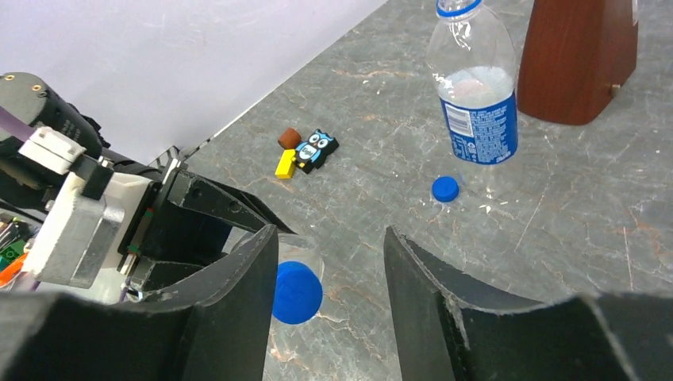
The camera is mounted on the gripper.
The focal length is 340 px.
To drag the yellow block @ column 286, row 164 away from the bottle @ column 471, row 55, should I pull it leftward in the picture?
yes
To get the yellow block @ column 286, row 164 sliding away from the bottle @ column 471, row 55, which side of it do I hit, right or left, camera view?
right
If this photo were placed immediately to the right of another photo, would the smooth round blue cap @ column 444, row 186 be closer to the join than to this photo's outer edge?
no
